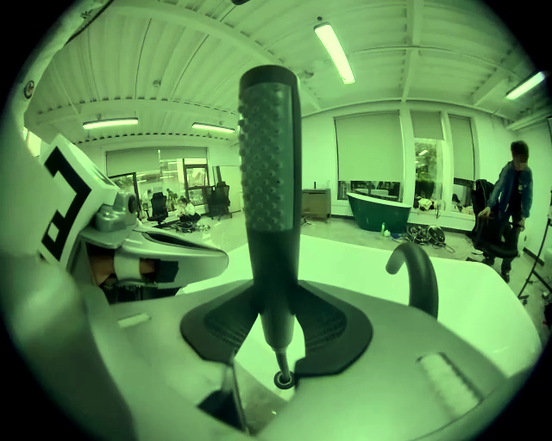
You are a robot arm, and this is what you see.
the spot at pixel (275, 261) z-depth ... 0.06 m
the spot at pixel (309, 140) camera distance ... 3.01 m
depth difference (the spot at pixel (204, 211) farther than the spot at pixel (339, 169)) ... 1.56 m
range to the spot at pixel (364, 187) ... 2.67 m
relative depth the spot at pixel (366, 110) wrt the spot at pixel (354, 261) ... 1.40 m
